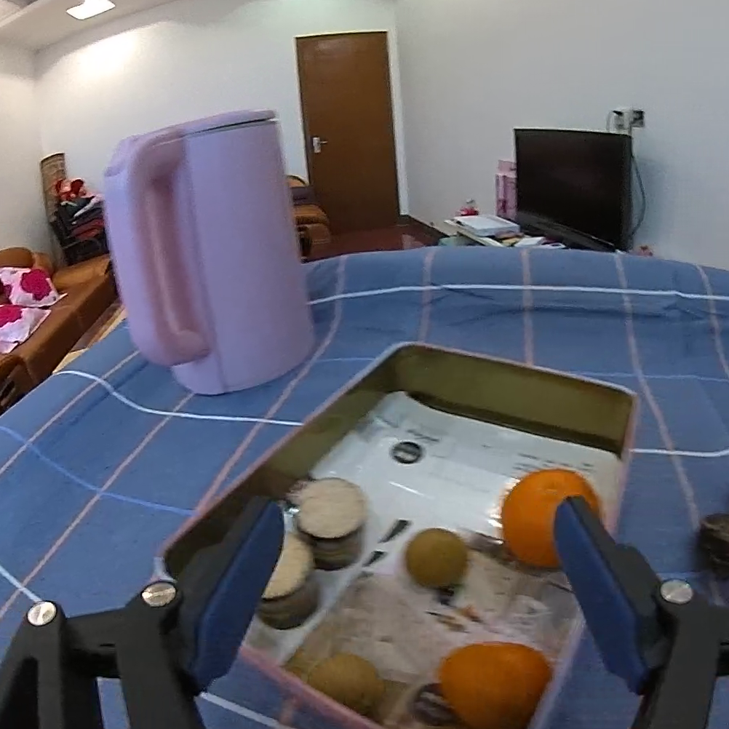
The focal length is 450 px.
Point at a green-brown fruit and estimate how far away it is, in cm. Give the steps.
Location: (435, 557)
Endpoints: (404, 558), (468, 558)
Size in the image = 468 − 404 = 64 px
Actual size ≈ 2.7 cm
Distance = focal length × actual size / size in the image = 450 × 2.7 / 64 = 19.0 cm
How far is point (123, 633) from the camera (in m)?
0.054
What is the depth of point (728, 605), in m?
0.150
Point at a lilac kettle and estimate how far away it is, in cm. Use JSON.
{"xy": [201, 225], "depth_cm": 27.0}
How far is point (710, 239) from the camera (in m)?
1.199
